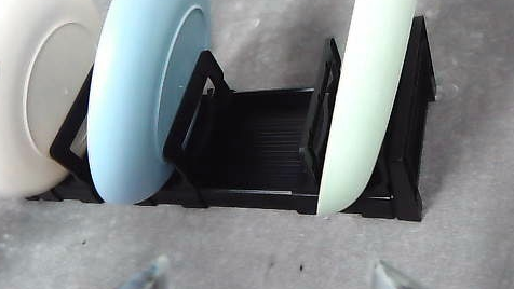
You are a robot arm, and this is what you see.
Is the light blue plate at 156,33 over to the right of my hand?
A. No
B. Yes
A. No
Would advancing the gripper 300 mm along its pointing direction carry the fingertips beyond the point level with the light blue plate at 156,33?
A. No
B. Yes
B. Yes
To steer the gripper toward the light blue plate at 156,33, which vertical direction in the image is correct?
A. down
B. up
B. up
